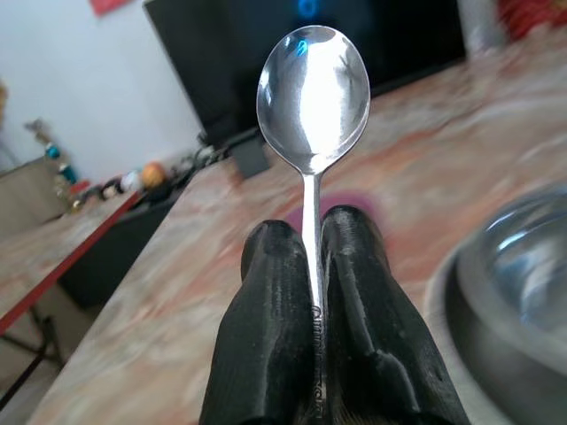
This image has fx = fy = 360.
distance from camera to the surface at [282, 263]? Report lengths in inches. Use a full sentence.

The surface at [282, 263] is at a depth of 3.0 inches.

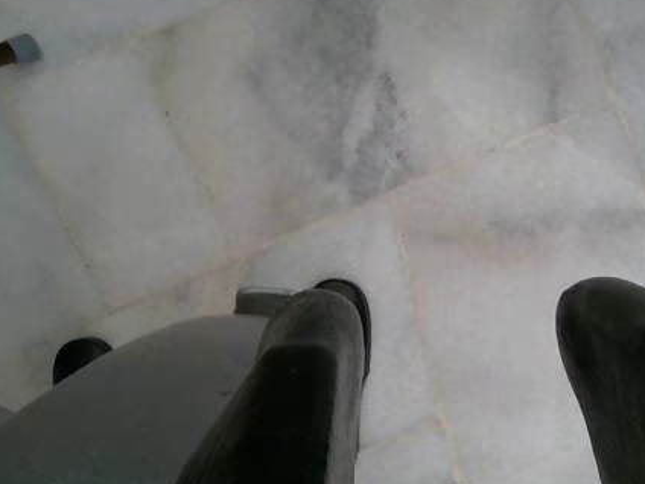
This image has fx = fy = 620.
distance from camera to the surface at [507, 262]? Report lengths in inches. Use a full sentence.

The surface at [507, 262] is at a depth of 23.5 inches.

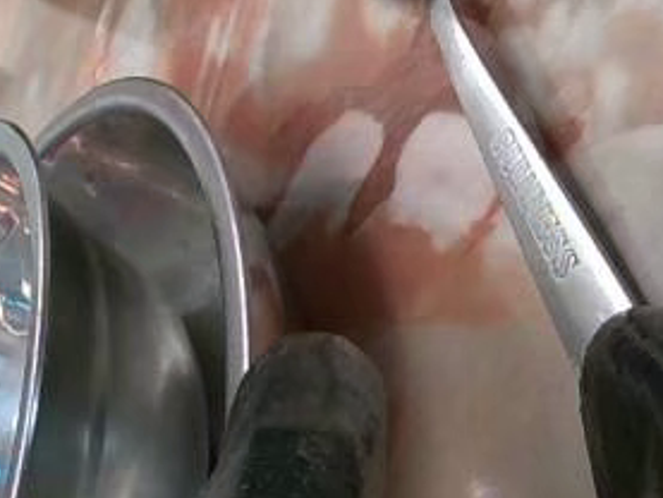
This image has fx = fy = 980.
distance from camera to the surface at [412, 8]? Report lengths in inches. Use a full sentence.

The surface at [412, 8] is at a depth of 7.2 inches.

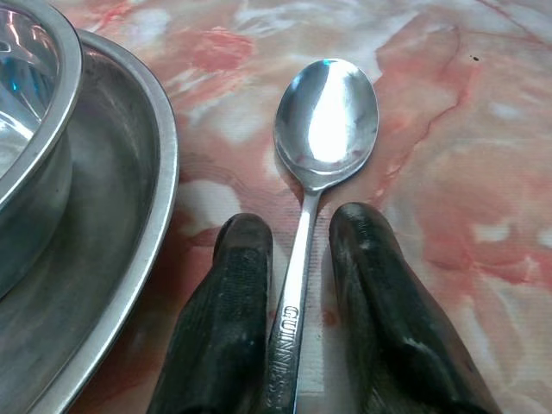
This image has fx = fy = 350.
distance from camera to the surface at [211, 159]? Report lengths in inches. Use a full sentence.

The surface at [211, 159] is at a depth of 5.5 inches.

